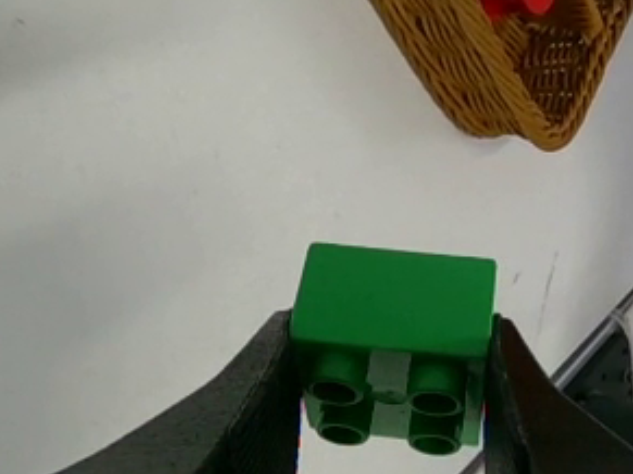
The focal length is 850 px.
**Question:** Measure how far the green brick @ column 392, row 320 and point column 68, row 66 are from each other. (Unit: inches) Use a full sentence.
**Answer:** The direct distance between the green brick @ column 392, row 320 and point column 68, row 66 works out to 9.1 inches.

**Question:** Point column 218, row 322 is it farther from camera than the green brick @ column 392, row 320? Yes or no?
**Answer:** yes

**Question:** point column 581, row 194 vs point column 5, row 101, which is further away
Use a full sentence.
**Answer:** Comparing point column 581, row 194 with point column 5, row 101, the object at greater depth is point column 581, row 194.

